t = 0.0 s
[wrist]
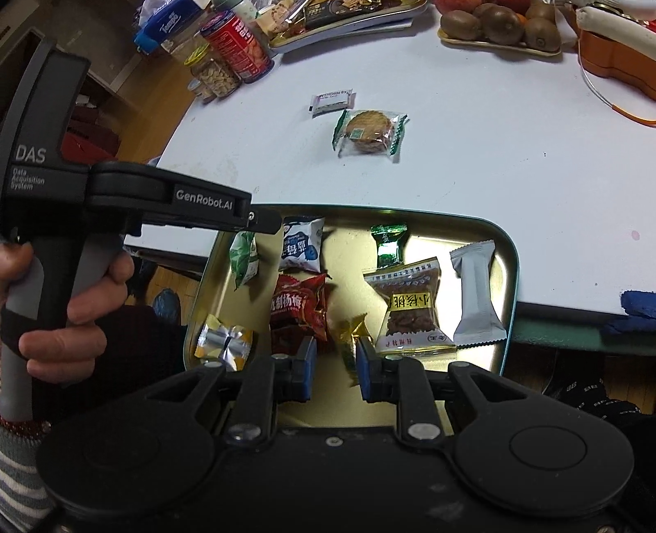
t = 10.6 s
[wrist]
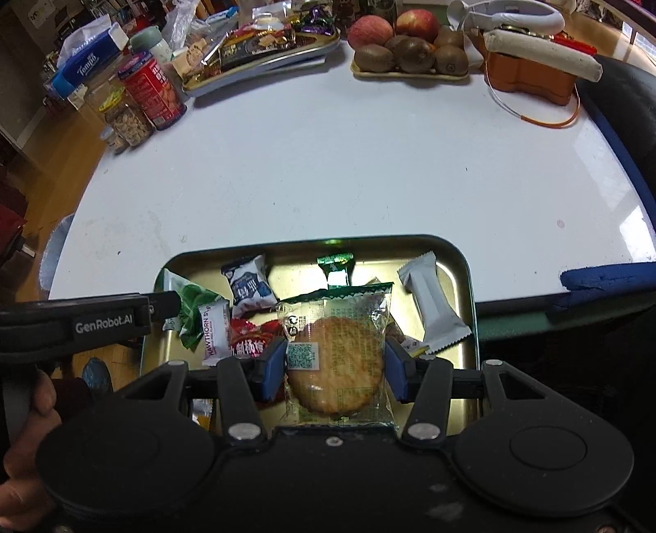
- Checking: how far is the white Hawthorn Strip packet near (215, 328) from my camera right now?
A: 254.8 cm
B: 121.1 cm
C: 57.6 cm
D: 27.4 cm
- D
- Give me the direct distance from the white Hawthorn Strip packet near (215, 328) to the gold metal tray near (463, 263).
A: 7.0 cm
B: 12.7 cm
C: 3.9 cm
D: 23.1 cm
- D
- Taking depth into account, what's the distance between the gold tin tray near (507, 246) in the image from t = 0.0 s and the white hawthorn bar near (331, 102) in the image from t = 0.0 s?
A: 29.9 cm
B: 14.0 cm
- A
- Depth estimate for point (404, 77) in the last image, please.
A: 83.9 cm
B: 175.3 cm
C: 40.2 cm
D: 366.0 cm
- C
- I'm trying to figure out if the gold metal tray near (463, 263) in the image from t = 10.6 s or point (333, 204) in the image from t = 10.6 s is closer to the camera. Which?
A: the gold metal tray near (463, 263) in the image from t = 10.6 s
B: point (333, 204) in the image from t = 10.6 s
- A
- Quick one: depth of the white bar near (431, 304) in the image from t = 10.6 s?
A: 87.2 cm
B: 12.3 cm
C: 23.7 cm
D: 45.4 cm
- C
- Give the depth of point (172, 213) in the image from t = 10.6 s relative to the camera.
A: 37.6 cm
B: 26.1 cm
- A
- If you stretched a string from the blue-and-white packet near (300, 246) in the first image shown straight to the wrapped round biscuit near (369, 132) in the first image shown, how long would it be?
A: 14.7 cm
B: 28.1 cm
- A
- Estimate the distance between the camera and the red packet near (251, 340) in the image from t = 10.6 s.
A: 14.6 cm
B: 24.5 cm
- B
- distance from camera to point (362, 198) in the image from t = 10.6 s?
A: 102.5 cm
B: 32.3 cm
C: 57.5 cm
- B
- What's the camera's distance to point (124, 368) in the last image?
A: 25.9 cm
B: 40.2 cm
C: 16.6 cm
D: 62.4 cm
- D
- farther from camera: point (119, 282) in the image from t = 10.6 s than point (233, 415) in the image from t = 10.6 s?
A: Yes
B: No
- A
